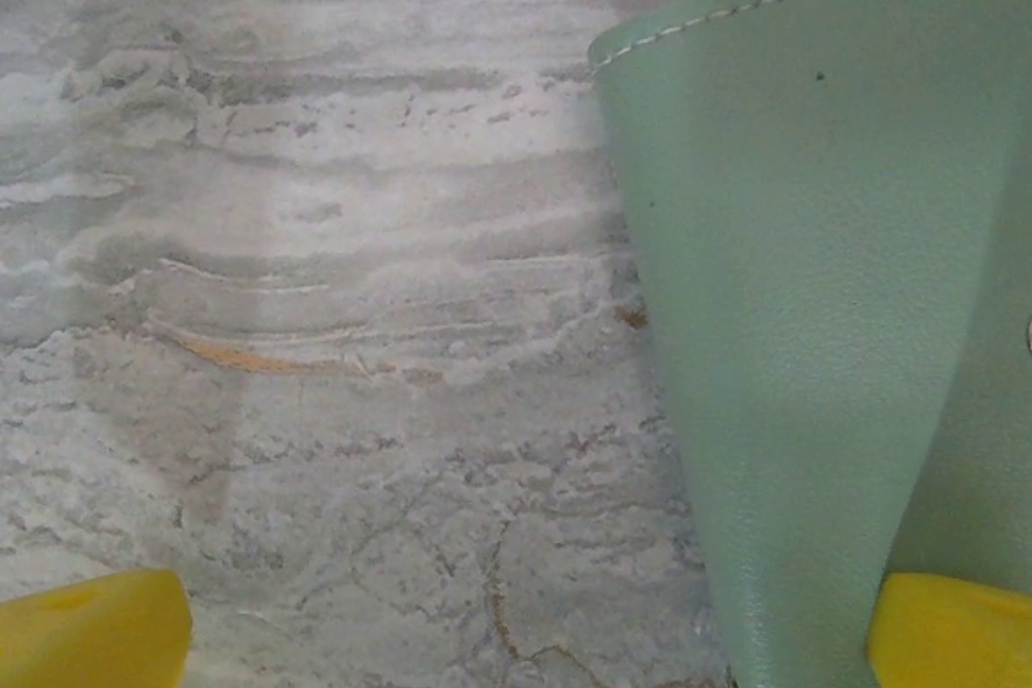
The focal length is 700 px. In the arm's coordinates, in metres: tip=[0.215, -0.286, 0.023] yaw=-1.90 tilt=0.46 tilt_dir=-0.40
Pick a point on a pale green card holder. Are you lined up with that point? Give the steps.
Pale green card holder: at (845, 131)
Spot straight below the gripper: (530, 588)
Error right in the image ≈ 0.037 m
Error up in the image ≈ 0.060 m
Image right, in the arm's axes = (cos(yaw), sin(yaw)) = (cos(-1.90), sin(-1.90)) = (-0.323, -0.946)
Image up, in the arm's axes = (-sin(yaw), cos(yaw)) = (0.946, -0.323)
Move = error right × image right + error up × image up = 0.037 × (-0.323, -0.946) + 0.060 × (0.946, -0.323) = (0.045, -0.054) m
New position = tip + move = (0.215, -0.286) + (0.045, -0.054) = (0.260, -0.340) m
Length of the move = √(0.045² + (-0.054)²) = 0.070 m
Lined up (within 0.02 m)? 0.070 ≥ 0.02, so no
